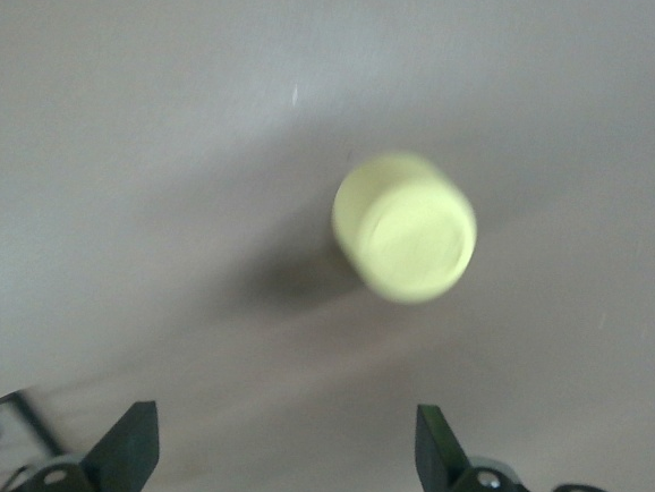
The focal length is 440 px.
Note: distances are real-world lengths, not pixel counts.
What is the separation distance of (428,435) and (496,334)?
0.202 metres

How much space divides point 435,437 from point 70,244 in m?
0.267

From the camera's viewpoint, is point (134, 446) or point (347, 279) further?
point (347, 279)

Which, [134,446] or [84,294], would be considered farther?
[84,294]

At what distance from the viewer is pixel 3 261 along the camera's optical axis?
29.1cm

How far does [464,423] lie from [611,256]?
157 mm

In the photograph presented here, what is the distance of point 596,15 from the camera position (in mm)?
260

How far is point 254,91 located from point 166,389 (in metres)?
0.218

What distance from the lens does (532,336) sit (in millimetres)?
310

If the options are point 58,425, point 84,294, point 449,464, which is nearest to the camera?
point 449,464

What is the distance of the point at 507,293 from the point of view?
0.302 metres

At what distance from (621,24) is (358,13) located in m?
0.155

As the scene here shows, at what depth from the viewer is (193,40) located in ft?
0.852

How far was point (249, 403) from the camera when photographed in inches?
12.61

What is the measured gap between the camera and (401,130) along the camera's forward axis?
0.274m

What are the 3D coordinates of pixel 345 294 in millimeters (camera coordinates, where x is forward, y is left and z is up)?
(301, -12, -33)

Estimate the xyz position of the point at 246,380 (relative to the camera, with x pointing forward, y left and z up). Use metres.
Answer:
(0.316, 0.059, -0.098)

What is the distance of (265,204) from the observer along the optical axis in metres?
0.285

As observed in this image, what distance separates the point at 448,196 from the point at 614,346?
0.208 meters

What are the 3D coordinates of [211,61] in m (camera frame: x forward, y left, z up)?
(0.263, 0.070, 0.110)

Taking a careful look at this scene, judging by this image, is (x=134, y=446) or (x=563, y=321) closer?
(x=134, y=446)

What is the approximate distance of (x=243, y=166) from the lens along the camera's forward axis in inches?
10.95

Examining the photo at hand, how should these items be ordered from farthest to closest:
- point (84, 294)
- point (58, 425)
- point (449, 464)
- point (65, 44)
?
point (58, 425)
point (84, 294)
point (65, 44)
point (449, 464)
